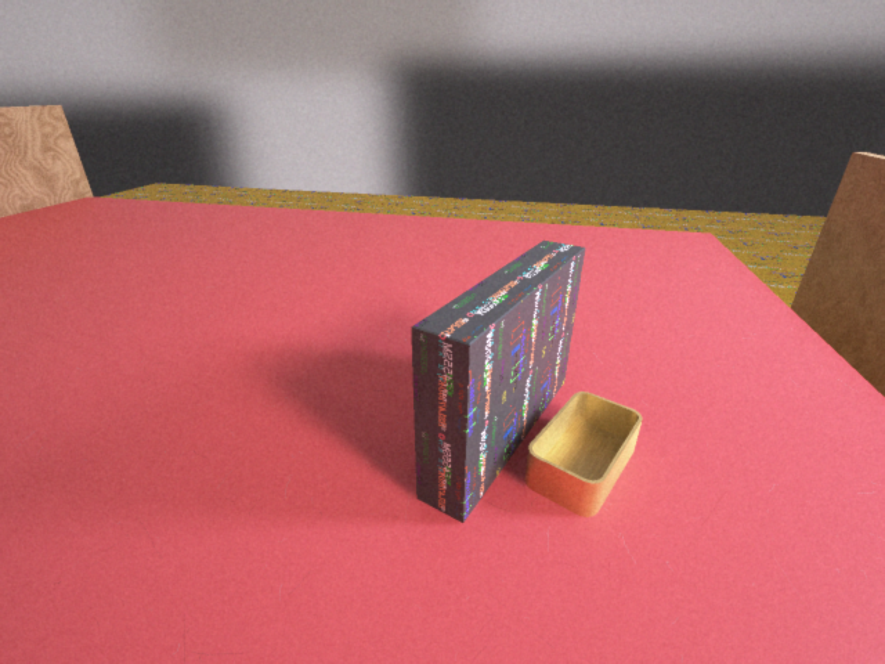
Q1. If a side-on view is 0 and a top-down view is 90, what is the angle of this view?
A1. 28°

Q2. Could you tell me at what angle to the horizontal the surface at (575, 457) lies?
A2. 0°

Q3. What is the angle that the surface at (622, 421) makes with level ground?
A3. 90°

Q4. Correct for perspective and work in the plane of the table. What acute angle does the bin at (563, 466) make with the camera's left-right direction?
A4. 52°

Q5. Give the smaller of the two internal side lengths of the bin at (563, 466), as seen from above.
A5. 4.7 centimeters

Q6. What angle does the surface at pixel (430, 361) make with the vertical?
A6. 0°

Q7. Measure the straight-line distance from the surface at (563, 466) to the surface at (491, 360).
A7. 12.3 centimeters

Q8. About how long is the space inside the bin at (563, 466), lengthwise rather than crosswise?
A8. 8.6 centimeters

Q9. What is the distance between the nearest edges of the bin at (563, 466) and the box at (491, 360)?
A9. 1.7 centimeters

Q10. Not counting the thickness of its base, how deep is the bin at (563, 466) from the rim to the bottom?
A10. 2.7 centimeters

